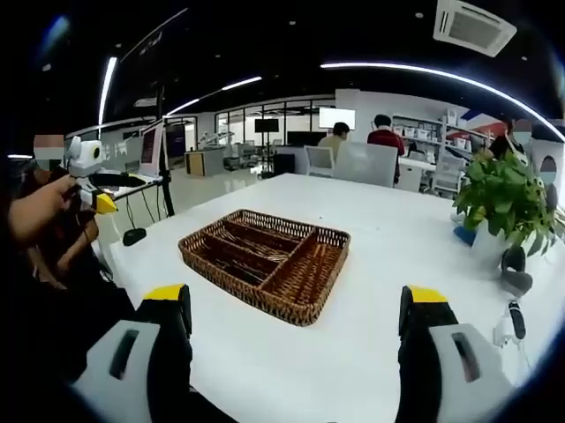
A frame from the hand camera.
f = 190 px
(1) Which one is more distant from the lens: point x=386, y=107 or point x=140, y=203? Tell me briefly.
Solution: Farther: point x=386, y=107
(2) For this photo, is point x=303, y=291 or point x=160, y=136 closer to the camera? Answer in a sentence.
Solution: Point x=303, y=291 is in front.
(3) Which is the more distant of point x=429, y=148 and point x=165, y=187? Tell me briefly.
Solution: Point x=429, y=148.
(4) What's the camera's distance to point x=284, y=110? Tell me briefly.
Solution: Close to 5.14 meters.
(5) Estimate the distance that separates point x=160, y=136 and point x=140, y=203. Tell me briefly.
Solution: Roughly 3.39 meters.
